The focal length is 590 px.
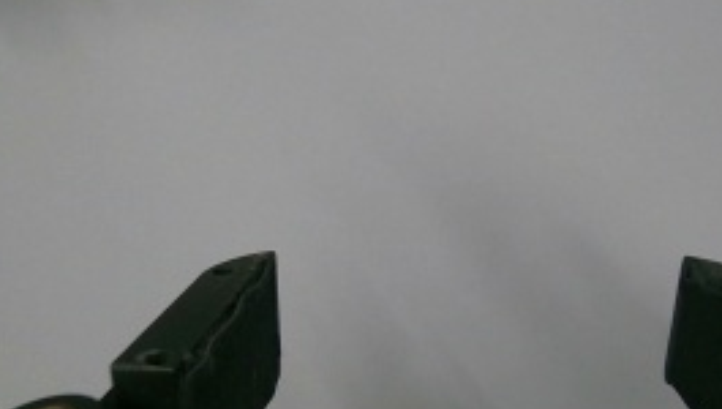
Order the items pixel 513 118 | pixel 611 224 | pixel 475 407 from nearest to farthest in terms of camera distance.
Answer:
pixel 475 407
pixel 611 224
pixel 513 118

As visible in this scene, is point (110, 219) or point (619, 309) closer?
point (619, 309)

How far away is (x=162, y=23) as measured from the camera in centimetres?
24.4

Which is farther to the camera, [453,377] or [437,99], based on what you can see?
[437,99]

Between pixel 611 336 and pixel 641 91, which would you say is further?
pixel 641 91

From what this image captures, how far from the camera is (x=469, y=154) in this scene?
0.19 metres

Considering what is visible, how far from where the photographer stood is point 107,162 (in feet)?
0.67

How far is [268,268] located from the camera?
3.82 inches

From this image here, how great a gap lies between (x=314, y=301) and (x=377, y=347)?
23 mm

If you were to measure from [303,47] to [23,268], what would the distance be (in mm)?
119

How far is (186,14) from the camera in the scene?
0.808 feet

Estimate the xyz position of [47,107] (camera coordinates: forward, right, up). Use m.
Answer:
(0.221, -0.110, 0.034)

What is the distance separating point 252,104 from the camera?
21.3cm

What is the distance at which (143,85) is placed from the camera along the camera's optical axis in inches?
8.80

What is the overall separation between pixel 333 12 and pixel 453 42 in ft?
0.16

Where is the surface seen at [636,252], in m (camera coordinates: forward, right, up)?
(0.163, 0.079, -0.014)

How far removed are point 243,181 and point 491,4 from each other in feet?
0.40

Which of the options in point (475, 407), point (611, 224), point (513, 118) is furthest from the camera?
point (513, 118)

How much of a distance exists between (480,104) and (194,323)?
14.8 cm

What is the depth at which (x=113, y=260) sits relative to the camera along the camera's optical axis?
0.18 m

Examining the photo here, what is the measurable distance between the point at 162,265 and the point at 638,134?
0.506 feet

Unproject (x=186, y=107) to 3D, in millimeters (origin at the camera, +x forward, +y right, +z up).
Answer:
(215, -60, 33)

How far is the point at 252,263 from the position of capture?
0.317 feet
